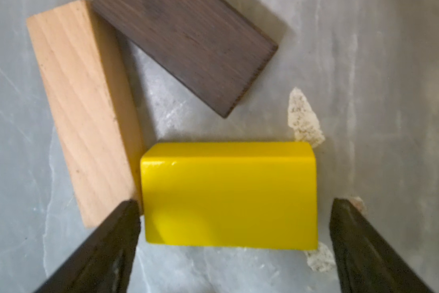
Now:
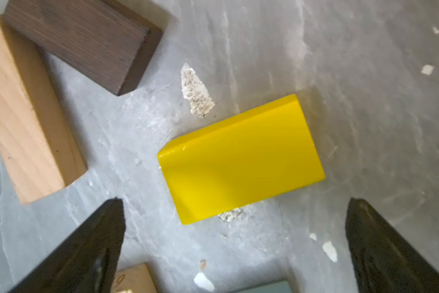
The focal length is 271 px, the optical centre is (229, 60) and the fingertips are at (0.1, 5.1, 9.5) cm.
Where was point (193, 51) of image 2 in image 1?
[308, 74]
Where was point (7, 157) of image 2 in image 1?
[75, 170]
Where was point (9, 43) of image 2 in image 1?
[96, 35]
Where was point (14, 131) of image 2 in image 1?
[89, 142]
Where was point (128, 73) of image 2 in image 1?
[241, 93]
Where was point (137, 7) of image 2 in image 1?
[248, 11]
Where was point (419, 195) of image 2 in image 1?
out of view
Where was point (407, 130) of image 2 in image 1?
out of view
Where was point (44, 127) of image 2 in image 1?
[125, 142]
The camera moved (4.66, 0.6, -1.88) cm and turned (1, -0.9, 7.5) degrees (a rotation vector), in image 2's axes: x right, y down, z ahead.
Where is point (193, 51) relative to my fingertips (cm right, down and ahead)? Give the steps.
Match in image 1: (308, 74)
Lens distortion: small
Without the rotation = (308, 74) rotated by (-1, 0.9, -7.5) degrees = (314, 68)
Disparity in x = 314 − 193 = 121 px
Pixels from centre = 314 − 229 = 85 px
Depth = (focal length × move right − pixels from centre × move ahead) / disparity = (271 × 4.66 − 85 × (-1.88)) / 121 = (1262.86 − (-159.8)) / 121 = 1422.66 / 121 = 11.8 cm
Right of the camera = (x − centre x) × depth / focal length = (193 − 229) × 11.8 / 271 = -1.6 cm
Down from the camera = (y − centre y) × depth / focal length = (51 − 60) × 11.8 / 271 = -0.4 cm
Offset = (right, down, depth) − fingertips = (-1.6, -0.4, 11.8) − (0.1, 5.1, 9.5) = (-1.7, -5.5, 2.3) cm
Between the fingers? no
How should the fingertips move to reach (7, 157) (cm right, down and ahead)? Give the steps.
Match in image 1: (75, 170)
Lens distortion: small
Without the rotation = (75, 170) rotated by (-1, 0.9, -7.5) degrees = (95, 194)
Disparity in x = 95 − 7 = 88 px
Pixels from centre = 95 − 229 = -134 px
Depth = (focal length × move right − pixels from centre × move ahead) / disparity = (271 × 4.66 − (-134) × (-1.88)) / 88 = (1262.86 − 251.92) / 88 = 1010.94 / 88 = 11.5 cm
Right of the camera ≈ -9.5 cm
Down from the camera ≈ 3.9 cm
Offset = (right, down, depth) − fingertips = (-9.5, 3.9, 11.5) − (0.1, 5.1, 9.5) = (-9.6, -1.2, 2.0) cm
Between the fingers? no
